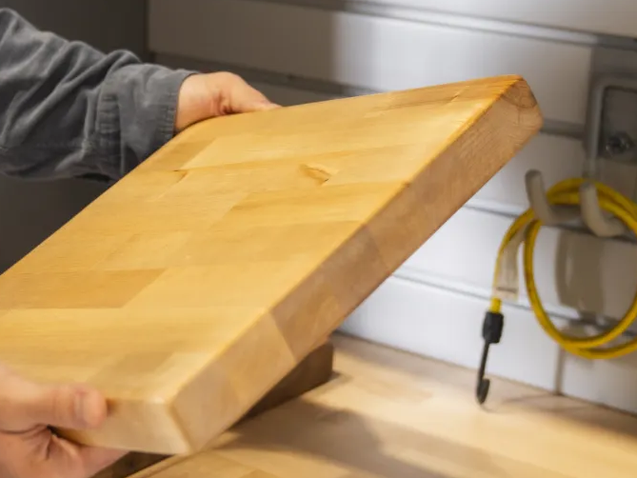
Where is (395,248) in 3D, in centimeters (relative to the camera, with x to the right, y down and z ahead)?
(4, 1, 91)

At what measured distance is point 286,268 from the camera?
0.86 meters

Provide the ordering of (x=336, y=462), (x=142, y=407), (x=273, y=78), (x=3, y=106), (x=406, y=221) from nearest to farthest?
1. (x=142, y=407)
2. (x=406, y=221)
3. (x=3, y=106)
4. (x=336, y=462)
5. (x=273, y=78)

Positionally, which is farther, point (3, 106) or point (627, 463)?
point (627, 463)

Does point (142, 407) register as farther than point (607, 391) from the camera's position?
No

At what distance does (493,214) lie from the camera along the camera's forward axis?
5.16 ft

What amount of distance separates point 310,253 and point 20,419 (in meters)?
0.18

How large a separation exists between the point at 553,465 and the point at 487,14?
442 millimetres

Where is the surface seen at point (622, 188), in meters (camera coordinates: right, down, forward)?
(0.29, -0.05, 1.48)

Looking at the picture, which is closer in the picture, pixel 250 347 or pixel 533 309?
pixel 250 347

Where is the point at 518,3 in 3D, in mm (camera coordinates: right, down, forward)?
(191, -227, 1506)

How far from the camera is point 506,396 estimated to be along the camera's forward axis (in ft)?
5.09

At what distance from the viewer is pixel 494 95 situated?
1010 millimetres

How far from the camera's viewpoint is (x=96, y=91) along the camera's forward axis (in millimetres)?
1181

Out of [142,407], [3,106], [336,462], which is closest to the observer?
[142,407]

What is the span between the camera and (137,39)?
5.95 ft

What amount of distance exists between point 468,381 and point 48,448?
0.82 m

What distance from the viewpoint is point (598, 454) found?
4.68 feet

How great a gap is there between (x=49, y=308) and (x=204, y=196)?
14 cm

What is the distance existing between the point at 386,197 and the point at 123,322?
0.56 ft

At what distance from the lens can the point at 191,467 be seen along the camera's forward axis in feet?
4.45

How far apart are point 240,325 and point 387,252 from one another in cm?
13

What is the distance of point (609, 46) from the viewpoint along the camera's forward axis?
146cm
